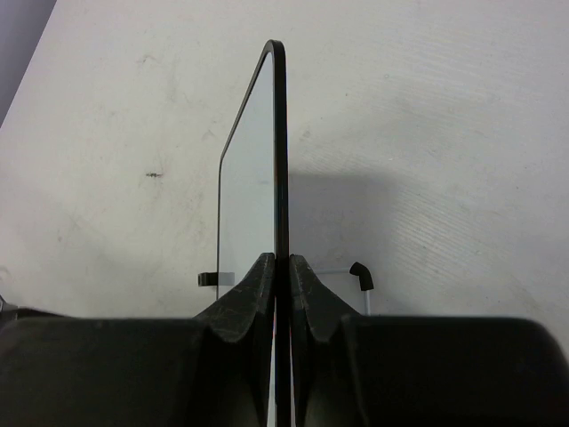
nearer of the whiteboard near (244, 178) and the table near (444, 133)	the whiteboard
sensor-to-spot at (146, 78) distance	46 centimeters
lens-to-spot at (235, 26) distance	41 centimeters
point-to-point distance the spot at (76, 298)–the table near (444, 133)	47 centimeters
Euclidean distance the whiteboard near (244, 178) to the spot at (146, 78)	32 centimeters
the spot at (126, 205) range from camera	44 centimeters
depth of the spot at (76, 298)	46 centimeters
